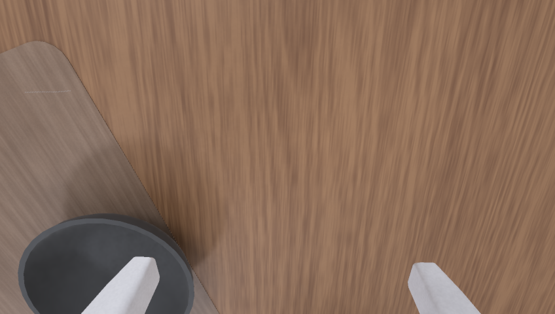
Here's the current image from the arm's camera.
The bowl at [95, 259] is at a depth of 202 mm.
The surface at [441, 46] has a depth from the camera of 168 mm.
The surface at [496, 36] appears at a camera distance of 168 mm.
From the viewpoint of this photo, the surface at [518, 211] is 211 mm away.
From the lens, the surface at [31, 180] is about 184 mm away.
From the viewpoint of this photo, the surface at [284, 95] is 174 mm away.
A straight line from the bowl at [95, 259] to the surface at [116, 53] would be 133 mm long.
